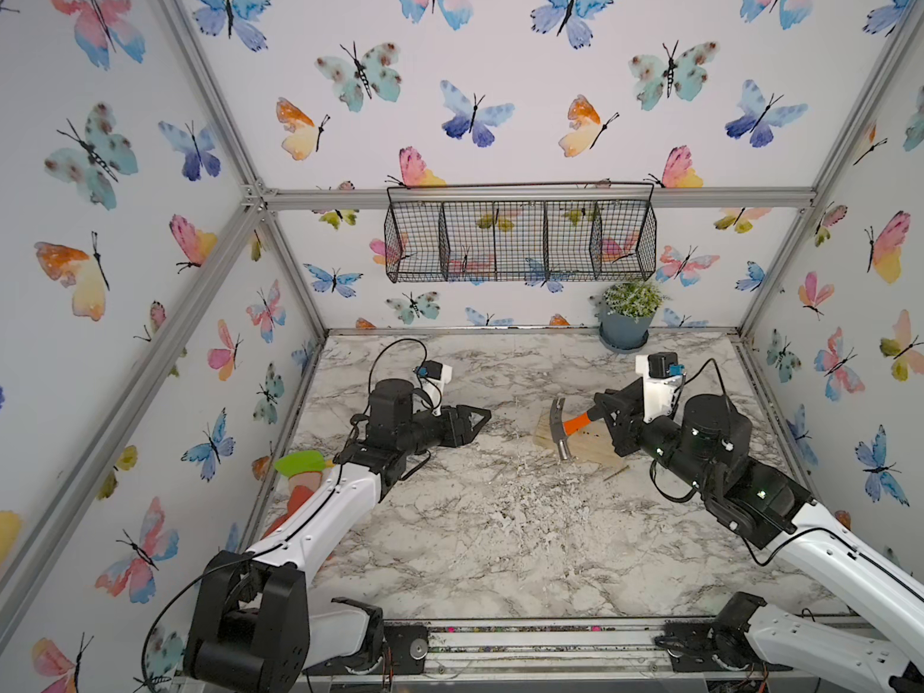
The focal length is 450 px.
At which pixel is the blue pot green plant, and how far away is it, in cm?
(625, 310), 109.9 cm
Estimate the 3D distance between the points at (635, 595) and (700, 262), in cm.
78.4
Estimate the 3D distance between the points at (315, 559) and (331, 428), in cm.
61.5
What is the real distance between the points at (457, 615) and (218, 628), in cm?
46.0
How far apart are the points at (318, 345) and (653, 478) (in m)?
1.01
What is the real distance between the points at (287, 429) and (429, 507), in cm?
44.2
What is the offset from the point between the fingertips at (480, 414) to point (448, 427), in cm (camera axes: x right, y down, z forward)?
-4.7, 1.4, -9.4
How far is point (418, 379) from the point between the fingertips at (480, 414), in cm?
14.9
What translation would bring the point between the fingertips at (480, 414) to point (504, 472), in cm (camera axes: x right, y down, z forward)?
4.2, 14.0, 14.1
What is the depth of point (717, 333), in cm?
122.6
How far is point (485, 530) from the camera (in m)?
0.89
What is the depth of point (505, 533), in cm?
88.6
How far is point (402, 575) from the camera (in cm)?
83.6
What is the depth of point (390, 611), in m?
0.80
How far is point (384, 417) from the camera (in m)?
0.64
